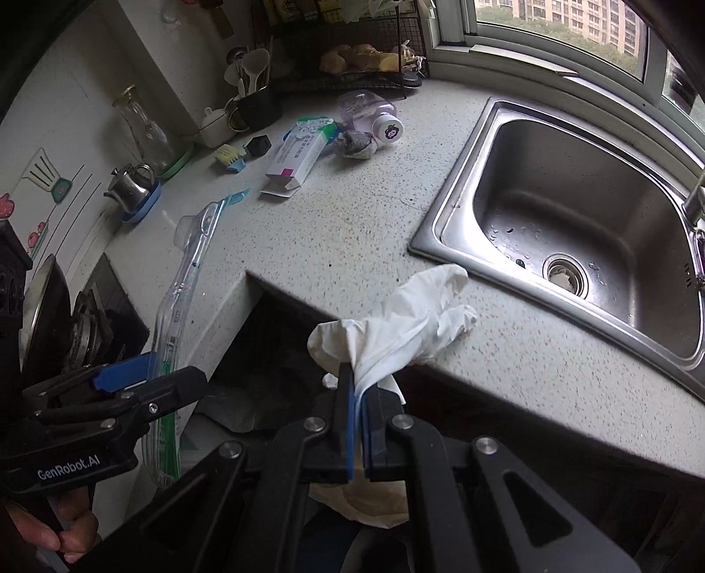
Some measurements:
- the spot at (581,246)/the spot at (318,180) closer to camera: The spot at (318,180)
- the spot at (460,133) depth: 290 millimeters
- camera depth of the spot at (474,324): 182 millimeters
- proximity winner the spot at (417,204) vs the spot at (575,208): The spot at (417,204)
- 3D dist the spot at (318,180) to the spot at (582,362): 332 millimeters
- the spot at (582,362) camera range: 152 millimeters
